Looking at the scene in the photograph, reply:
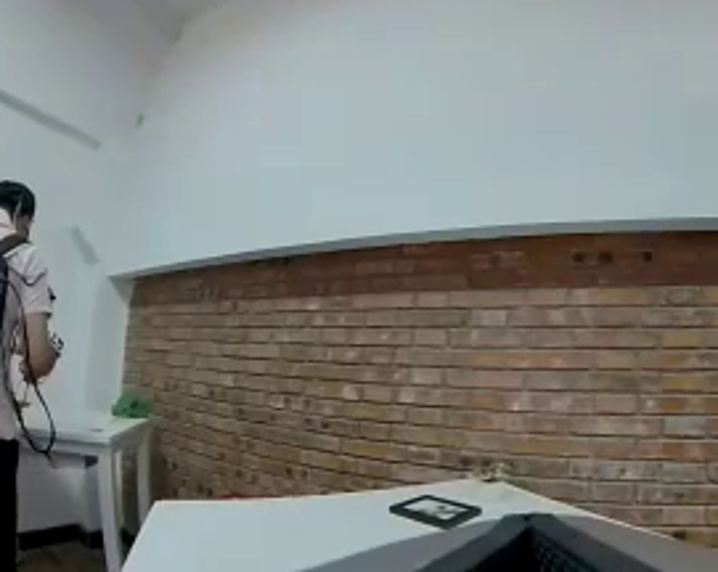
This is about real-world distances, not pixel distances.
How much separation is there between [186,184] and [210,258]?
47.7cm

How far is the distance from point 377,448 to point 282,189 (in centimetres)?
95.3

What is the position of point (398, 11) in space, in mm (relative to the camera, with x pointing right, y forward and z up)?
(83, 1420, 1060)

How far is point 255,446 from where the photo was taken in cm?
152.6

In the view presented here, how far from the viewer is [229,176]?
172.5cm

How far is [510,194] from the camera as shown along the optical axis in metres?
0.990

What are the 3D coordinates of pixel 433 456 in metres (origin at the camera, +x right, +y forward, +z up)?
(0.192, 1.102, -0.500)

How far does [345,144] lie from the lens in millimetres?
1375

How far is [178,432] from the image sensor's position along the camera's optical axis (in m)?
1.834

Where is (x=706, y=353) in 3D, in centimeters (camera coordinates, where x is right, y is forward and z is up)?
(83.7, 71.9, -16.7)

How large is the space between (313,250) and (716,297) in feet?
4.111

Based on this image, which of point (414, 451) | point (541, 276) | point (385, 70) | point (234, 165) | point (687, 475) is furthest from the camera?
point (234, 165)

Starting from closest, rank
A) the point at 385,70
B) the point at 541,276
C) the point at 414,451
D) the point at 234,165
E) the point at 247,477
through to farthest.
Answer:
1. the point at 541,276
2. the point at 414,451
3. the point at 385,70
4. the point at 247,477
5. the point at 234,165

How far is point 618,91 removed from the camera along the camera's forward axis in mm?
866

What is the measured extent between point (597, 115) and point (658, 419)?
2.753ft

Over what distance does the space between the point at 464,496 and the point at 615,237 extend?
2.595 feet

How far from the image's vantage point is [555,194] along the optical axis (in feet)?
3.007

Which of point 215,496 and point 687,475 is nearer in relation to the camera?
point 687,475

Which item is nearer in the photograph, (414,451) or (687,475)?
(687,475)

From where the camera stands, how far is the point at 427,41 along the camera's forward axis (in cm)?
129.1

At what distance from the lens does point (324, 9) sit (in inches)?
66.85

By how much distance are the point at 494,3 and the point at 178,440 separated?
2.172 meters

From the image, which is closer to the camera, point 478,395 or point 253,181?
point 478,395
